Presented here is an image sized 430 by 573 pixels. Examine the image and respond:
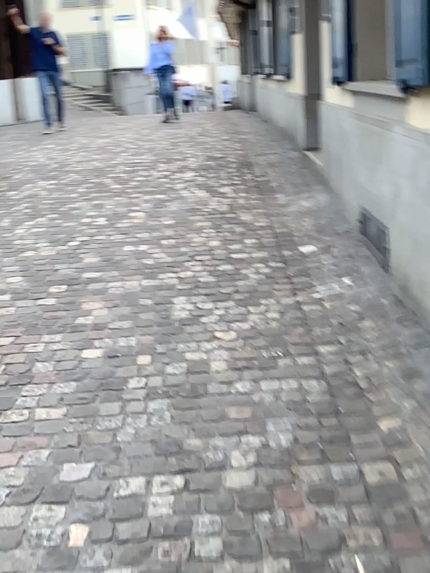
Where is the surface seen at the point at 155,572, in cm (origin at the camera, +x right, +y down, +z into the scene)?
(-15, 71, 214)

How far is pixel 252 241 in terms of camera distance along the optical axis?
16.3ft

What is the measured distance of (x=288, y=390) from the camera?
3059mm

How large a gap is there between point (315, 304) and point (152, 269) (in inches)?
42.2

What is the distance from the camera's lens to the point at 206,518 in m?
2.35

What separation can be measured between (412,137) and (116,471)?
1.75 m

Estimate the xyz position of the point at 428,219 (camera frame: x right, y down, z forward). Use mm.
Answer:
(827, -261, 3144)

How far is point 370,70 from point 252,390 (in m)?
2.00

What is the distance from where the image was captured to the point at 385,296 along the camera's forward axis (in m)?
3.89

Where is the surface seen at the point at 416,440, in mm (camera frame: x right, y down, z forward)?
(638, 487, 2616)

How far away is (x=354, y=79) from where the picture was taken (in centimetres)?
458

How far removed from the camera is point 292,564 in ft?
6.97

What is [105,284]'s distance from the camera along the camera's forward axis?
4.35 metres

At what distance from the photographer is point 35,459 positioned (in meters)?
2.71

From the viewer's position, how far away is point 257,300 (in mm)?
3994
